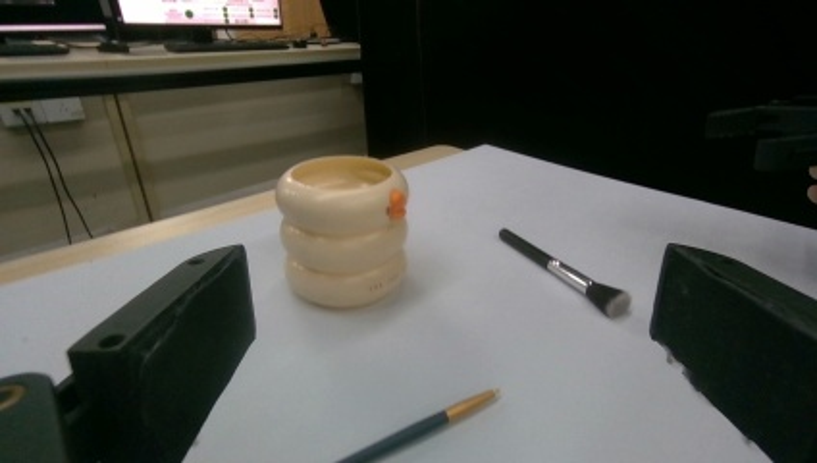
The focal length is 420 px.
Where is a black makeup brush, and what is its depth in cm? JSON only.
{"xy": [563, 271], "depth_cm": 37.0}
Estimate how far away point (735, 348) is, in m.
0.071
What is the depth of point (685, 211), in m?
0.511
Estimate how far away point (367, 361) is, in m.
0.281
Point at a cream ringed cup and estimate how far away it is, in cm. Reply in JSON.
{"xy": [342, 230], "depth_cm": 29.4}
